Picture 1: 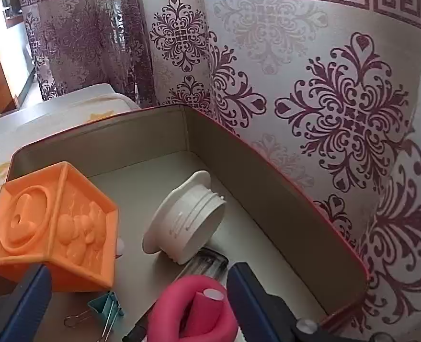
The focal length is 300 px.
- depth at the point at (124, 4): 52.6 centimetres
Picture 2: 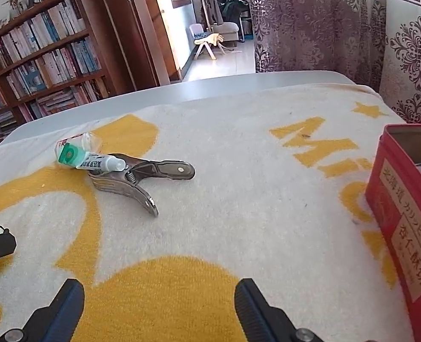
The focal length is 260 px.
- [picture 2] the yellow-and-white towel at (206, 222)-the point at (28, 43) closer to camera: the yellow-and-white towel at (206, 222)
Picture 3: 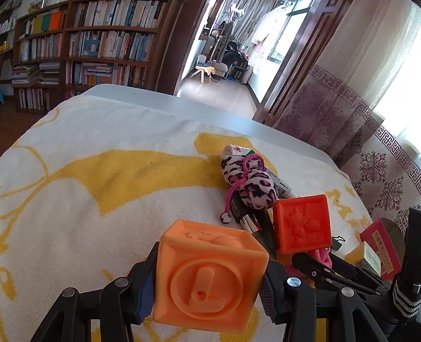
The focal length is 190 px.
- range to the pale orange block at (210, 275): 7.5 centimetres
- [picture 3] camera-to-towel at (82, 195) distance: 16.3 centimetres
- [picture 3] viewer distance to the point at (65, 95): 114.4 centimetres
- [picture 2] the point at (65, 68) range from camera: 125.4 centimetres
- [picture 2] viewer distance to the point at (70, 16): 105.8 centimetres
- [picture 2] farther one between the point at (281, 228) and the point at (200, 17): the point at (200, 17)
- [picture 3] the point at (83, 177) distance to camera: 18.0 centimetres
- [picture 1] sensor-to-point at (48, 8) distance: 46.9 centimetres
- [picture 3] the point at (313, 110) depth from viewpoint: 57.7 centimetres
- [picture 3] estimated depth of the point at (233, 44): 358.3 centimetres
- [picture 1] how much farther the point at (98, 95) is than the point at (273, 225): 31.0 centimetres
